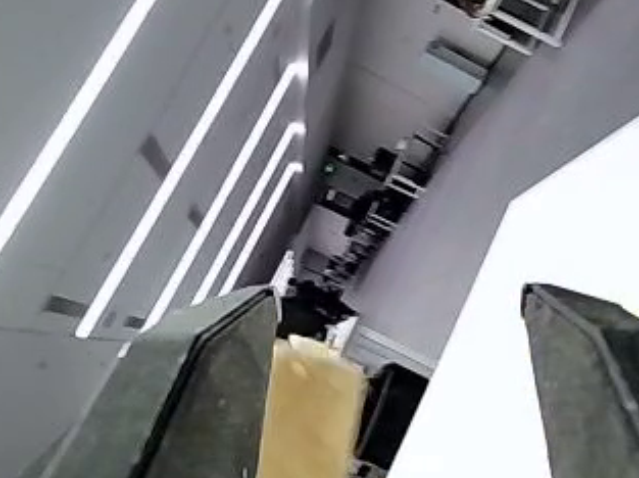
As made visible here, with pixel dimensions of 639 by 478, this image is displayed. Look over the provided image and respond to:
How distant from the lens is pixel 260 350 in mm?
91

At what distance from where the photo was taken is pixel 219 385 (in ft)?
0.25

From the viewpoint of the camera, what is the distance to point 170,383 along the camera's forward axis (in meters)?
0.07

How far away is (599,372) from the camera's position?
6.7 centimetres

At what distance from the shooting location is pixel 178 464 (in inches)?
2.60

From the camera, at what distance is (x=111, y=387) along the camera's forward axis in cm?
6.9

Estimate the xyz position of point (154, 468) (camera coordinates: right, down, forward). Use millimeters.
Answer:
(-16, 22, 61)

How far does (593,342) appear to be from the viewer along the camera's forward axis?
0.228 feet

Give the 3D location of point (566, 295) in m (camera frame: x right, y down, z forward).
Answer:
(0.036, 0.008, 0.087)

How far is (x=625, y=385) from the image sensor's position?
2.46 inches

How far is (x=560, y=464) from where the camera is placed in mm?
80
